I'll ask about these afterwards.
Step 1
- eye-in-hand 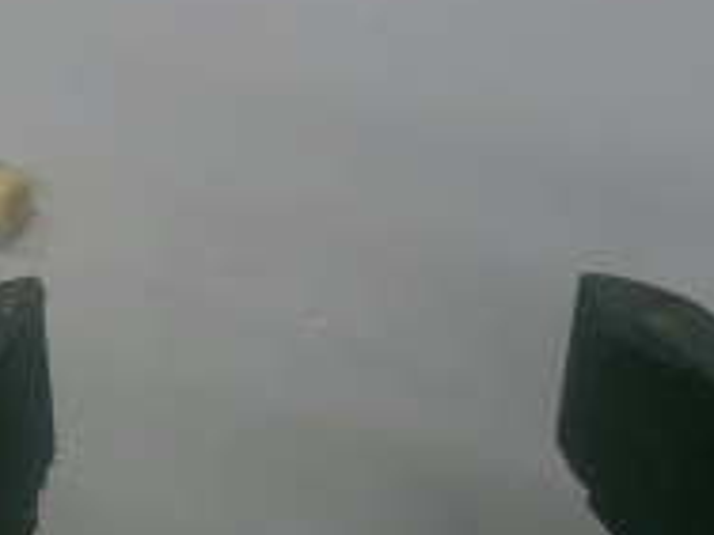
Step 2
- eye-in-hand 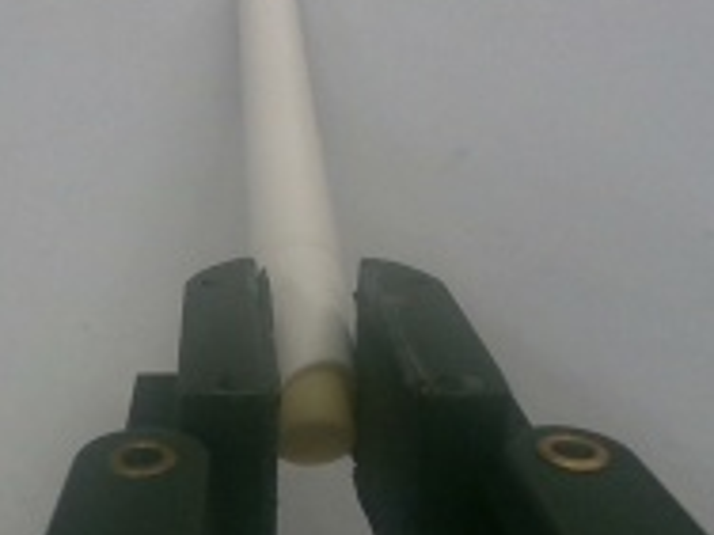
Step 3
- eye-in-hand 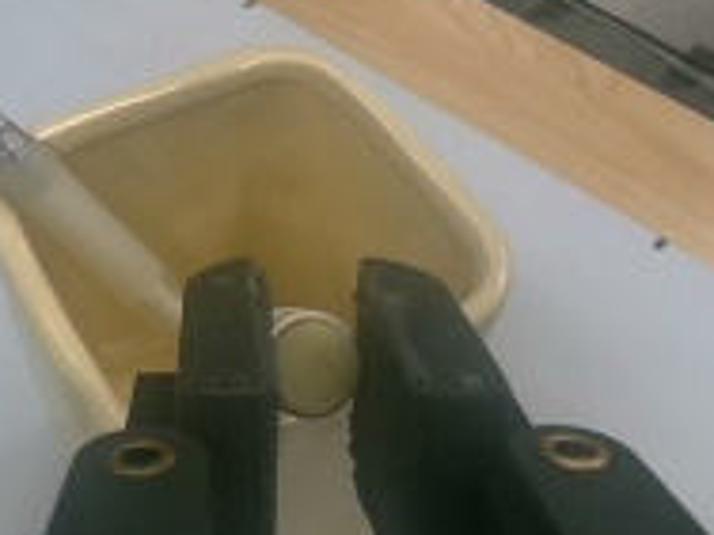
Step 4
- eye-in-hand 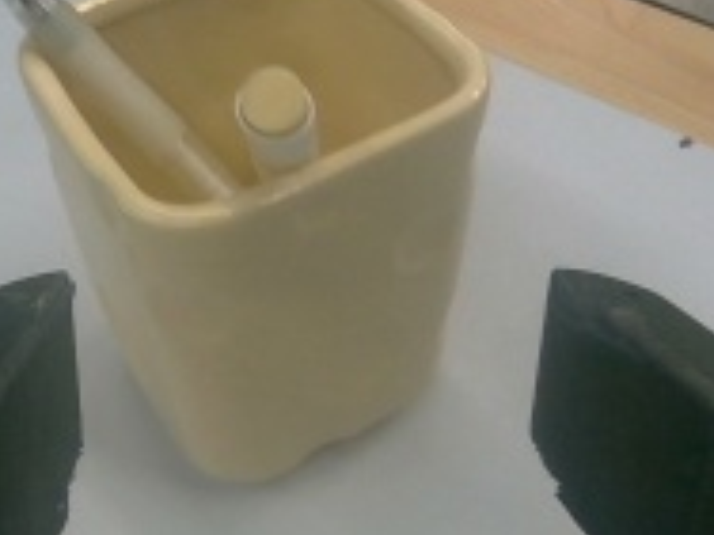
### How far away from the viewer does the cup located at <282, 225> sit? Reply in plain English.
The estimated depth of the cup located at <282, 225> from the camera is 15.0 centimetres.

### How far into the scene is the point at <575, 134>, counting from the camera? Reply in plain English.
From the viewpoint of this photo, the point at <575, 134> is 32.6 centimetres away.

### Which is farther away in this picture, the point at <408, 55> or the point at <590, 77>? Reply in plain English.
In terms of distance to the camera, between the point at <408, 55> and the point at <590, 77> the larger belongs to the point at <590, 77>.

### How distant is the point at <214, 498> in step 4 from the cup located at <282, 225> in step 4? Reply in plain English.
Between the cup located at <282, 225> in step 4 and the point at <214, 498> in step 4, the distance is 10.5 centimetres.

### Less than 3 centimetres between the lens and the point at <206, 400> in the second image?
nope

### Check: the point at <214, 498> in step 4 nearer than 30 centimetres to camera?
yep

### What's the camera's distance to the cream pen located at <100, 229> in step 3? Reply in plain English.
Measured from the camera, the cream pen located at <100, 229> in step 3 is 15.4 centimetres away.

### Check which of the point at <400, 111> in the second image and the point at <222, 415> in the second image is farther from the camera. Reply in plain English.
For the point at <400, 111> in the second image versus the point at <222, 415> in the second image, the deeper object is the point at <400, 111> in the second image.

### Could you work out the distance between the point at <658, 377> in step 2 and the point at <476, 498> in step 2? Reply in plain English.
Between the point at <658, 377> in step 2 and the point at <476, 498> in step 2, the distance is 8.1 centimetres.

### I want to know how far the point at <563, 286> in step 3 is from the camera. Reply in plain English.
By my estimate, the point at <563, 286> in step 3 is 29.5 centimetres from the camera.

